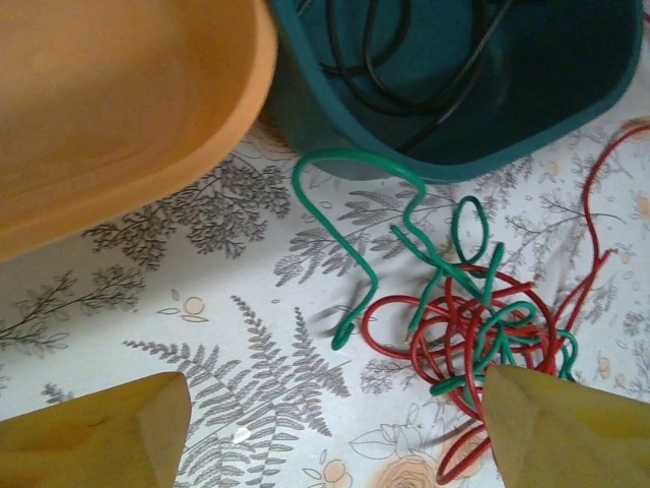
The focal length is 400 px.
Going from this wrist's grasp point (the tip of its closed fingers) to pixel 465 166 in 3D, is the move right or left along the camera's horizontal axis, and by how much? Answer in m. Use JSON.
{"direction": "right", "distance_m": 0.041}

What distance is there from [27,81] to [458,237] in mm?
194

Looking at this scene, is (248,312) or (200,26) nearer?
(200,26)

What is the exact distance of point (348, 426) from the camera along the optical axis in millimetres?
183

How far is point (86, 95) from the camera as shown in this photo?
14.1 cm

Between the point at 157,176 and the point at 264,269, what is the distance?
82 millimetres

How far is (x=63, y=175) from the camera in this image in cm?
13.8

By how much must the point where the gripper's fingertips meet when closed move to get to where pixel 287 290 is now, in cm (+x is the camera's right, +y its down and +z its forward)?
(-2.0, -1.4, 8.0)

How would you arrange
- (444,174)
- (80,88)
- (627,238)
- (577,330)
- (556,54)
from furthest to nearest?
(627,238) > (577,330) > (556,54) > (80,88) > (444,174)

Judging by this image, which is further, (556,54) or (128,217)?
(556,54)

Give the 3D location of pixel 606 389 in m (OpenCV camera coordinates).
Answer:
(0.182, 0.095, 0.255)

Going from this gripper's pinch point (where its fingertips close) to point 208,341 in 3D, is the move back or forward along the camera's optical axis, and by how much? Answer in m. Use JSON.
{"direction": "forward", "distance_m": 0.066}

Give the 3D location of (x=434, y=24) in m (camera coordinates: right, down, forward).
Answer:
(0.054, -0.112, 0.200)

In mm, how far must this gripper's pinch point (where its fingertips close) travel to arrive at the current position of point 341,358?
91

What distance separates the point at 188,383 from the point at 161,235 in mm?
60

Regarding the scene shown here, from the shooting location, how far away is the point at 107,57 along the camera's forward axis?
0.473ft

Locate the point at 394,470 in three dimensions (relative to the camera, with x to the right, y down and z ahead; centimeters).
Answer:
(3.2, 11.0, 19.2)

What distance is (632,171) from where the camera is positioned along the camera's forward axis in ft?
0.89

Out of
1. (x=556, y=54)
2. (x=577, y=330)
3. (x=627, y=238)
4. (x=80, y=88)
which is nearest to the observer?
(x=80, y=88)

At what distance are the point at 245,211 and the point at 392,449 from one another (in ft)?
0.44

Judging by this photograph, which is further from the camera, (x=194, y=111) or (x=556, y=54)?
(x=556, y=54)

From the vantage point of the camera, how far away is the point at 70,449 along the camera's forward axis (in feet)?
0.21

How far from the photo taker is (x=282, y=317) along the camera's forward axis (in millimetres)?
172

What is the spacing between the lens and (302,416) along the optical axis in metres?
0.17

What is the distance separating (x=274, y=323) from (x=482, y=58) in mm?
174

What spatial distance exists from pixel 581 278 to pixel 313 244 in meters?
0.18

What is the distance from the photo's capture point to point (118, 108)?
0.14 m
